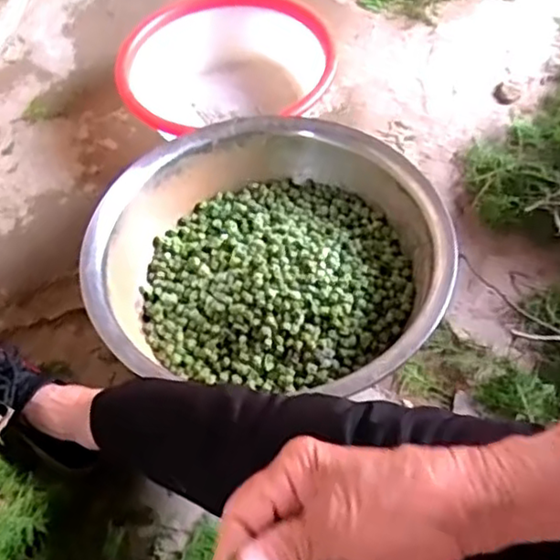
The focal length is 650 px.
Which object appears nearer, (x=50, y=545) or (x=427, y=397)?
(x=50, y=545)

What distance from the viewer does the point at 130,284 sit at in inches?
35.38

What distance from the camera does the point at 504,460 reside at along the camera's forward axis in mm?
312

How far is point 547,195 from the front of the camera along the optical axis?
912 mm

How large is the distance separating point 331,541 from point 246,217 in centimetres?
68.6

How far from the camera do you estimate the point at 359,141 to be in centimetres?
91.9

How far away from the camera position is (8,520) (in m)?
0.653

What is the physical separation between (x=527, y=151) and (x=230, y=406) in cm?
67.1

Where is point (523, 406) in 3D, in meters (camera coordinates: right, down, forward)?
(0.288, 0.150, 0.803)

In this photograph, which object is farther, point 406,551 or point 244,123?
point 244,123

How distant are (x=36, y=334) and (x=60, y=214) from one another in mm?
225

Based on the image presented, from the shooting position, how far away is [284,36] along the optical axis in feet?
3.723

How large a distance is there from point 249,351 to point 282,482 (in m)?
0.495

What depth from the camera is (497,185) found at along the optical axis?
971 mm

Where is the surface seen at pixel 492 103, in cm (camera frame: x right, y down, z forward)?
(36.5, -30.4, 112.1)

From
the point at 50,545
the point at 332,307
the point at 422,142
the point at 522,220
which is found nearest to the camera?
the point at 50,545

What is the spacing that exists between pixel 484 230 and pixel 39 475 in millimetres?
685

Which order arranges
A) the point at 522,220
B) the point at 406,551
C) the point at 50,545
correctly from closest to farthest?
1. the point at 406,551
2. the point at 50,545
3. the point at 522,220

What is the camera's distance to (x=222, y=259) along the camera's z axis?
2.954 feet

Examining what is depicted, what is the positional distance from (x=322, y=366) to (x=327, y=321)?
6.0 cm

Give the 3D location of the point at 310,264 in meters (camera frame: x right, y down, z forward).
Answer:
(0.039, -0.021, 0.860)

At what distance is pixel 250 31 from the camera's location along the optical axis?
1.124 metres

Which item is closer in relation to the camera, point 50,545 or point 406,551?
point 406,551
